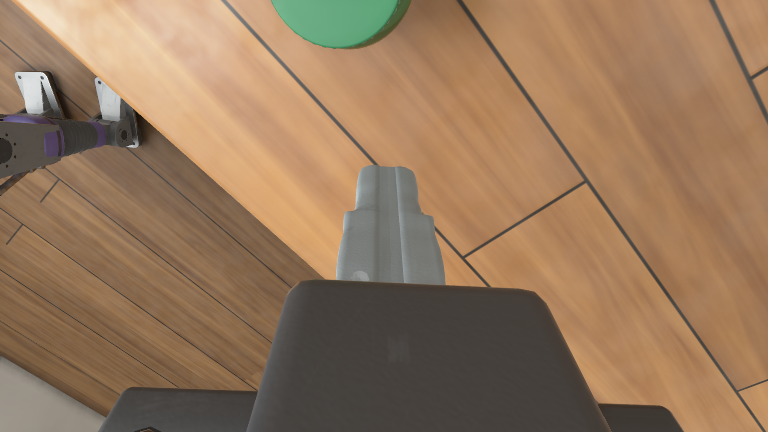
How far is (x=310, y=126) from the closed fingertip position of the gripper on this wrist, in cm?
12.5

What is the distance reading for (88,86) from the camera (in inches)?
42.34

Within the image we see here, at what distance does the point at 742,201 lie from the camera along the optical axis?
28.0cm

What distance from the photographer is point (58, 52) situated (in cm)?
103.8

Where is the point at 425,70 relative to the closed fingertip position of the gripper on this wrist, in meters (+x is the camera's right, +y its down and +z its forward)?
(0.024, -0.074, 0.084)

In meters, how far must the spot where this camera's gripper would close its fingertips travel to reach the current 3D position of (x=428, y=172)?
0.121

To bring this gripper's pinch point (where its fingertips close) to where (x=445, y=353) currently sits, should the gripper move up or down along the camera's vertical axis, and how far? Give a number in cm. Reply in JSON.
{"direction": "down", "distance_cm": 2.6}

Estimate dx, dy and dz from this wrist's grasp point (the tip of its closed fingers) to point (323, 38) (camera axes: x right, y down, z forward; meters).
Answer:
(-0.025, -0.060, 0.004)

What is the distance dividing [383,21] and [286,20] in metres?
0.039

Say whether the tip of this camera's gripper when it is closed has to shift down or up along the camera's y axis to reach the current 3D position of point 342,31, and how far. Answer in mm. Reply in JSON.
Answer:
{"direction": "up", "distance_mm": 62}

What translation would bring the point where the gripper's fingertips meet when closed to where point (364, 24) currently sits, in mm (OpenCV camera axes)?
(-9, -64, 0)

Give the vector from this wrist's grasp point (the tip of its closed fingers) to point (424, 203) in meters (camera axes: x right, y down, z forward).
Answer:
(0.027, 0.003, 0.128)

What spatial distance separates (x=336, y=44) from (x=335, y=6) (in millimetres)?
14

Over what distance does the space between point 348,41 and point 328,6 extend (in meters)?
0.015

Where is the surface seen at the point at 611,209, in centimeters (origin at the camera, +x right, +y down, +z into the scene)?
(15.5, -0.4, 28.9)

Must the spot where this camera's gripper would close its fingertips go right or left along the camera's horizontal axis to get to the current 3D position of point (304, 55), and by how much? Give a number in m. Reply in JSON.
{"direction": "left", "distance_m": 0.048}

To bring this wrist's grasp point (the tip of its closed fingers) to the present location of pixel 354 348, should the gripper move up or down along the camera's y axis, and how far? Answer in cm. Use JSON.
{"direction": "down", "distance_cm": 2.5}

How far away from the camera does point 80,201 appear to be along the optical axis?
49.20 inches

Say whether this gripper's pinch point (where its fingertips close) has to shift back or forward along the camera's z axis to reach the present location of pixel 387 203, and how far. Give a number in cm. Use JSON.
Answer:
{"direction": "back", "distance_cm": 3.1}

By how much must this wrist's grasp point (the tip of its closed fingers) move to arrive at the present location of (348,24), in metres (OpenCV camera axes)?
(-0.015, -0.064, 0.001)
